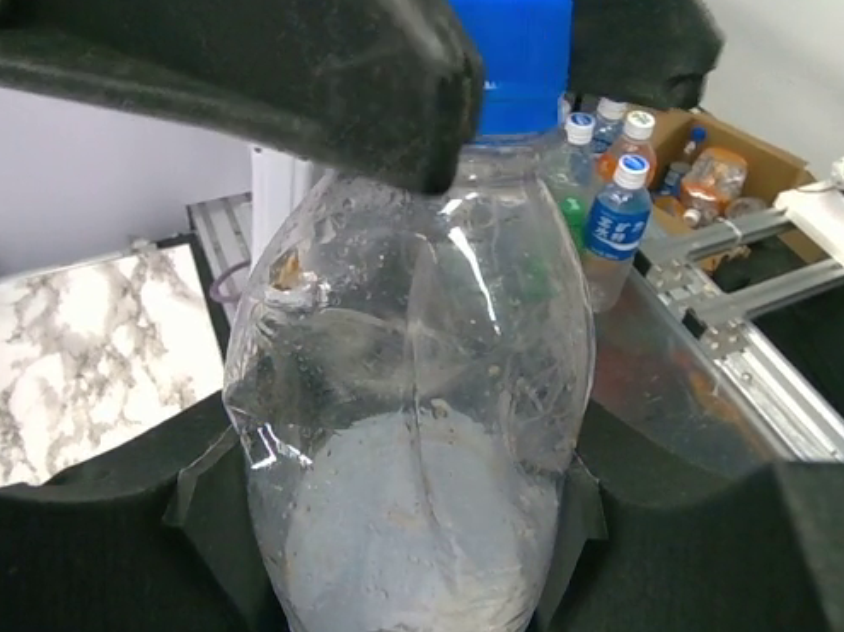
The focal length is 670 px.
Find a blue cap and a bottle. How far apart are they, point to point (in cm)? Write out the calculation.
Blue cap: pixel (515, 19), depth: about 7.4 cm
Bottle: pixel (410, 358), depth: about 8.0 cm
Gap across the image: about 4.0 cm
Depth gap = 8.0 - 7.4 = 0.6 cm
Distance = sqrt(gap across the image^2 + depth gap^2) = sqrt(4.0^2 + 0.6^2) = 4.0 cm
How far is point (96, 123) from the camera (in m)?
0.727
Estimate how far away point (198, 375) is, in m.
0.696
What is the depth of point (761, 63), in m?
2.411
